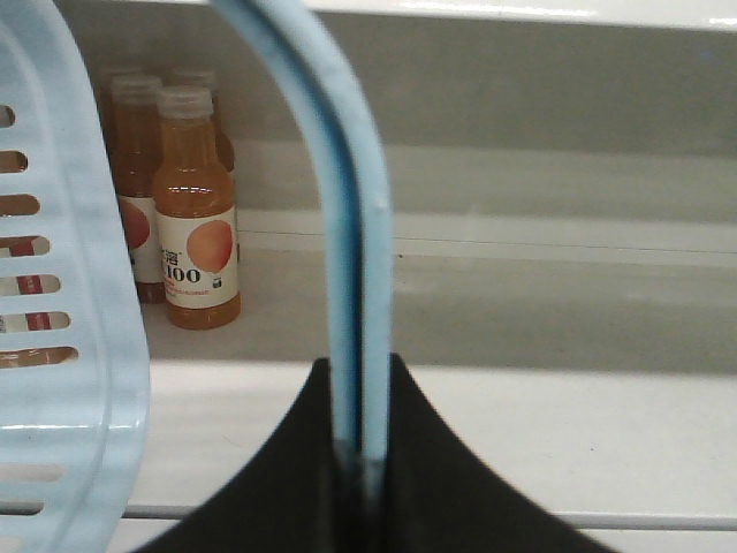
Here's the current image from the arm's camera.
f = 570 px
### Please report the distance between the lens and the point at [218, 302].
It's roughly 0.470 m from the lens.

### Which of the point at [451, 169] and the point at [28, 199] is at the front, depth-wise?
The point at [28, 199] is closer to the camera.

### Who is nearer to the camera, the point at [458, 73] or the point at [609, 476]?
The point at [609, 476] is closest.

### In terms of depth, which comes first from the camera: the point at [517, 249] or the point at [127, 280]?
The point at [127, 280].

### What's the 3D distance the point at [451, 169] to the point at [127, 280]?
Roughly 0.423 m.

